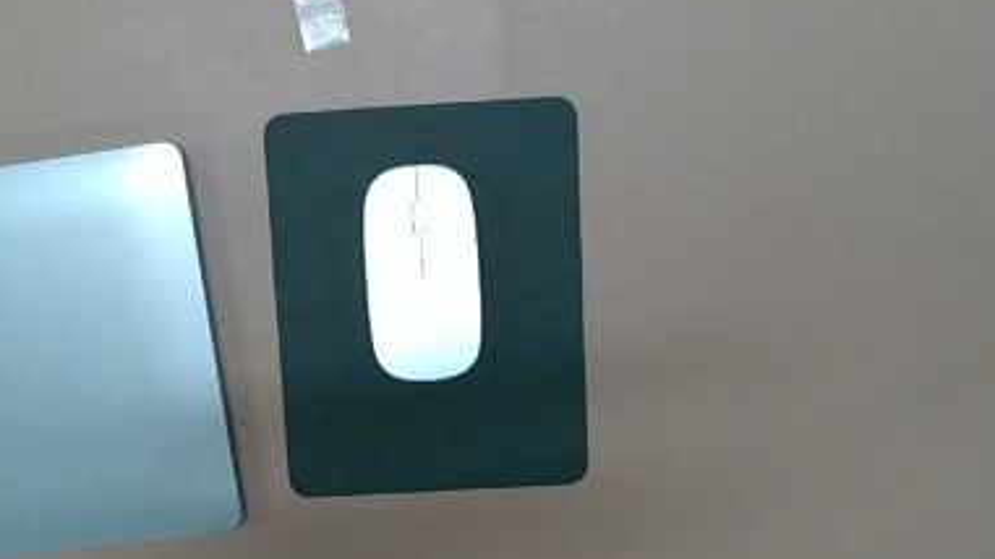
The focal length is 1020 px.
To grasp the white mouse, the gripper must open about 0.06 meters.
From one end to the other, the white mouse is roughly 0.11 meters.
